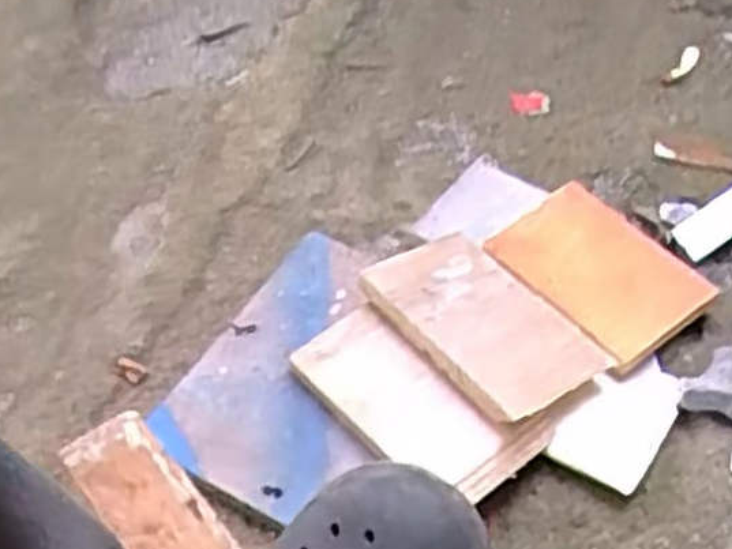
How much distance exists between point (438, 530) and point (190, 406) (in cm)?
39.3

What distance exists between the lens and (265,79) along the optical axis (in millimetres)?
1179

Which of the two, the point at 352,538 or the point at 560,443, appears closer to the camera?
the point at 352,538

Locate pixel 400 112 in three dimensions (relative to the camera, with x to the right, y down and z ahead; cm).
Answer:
(3.5, -16.5, 112.0)

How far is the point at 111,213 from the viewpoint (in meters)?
1.05

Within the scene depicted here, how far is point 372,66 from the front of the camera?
119.2 centimetres

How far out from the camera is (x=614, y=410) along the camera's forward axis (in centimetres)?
83.3

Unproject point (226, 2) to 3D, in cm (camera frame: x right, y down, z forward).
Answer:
(-16.9, -33.1, 134.4)

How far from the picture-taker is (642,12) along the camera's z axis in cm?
121.4

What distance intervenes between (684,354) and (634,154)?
0.25 meters

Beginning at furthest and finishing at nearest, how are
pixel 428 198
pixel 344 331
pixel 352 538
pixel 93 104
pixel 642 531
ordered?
pixel 93 104, pixel 428 198, pixel 344 331, pixel 642 531, pixel 352 538

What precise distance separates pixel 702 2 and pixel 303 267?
0.60 metres

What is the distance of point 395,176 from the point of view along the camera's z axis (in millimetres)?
1041

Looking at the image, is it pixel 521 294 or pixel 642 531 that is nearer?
pixel 642 531

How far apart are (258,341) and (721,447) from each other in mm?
374

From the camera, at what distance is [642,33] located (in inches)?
46.68

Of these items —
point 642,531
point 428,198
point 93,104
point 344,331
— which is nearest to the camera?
point 642,531

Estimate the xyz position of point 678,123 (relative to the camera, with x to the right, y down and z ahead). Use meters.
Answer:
(0.307, -0.148, 1.072)

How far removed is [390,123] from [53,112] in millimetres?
370

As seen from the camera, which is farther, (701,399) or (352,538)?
(701,399)

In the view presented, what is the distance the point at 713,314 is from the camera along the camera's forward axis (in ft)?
2.94

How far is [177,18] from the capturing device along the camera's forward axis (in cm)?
125.3

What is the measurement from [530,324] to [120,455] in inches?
13.26
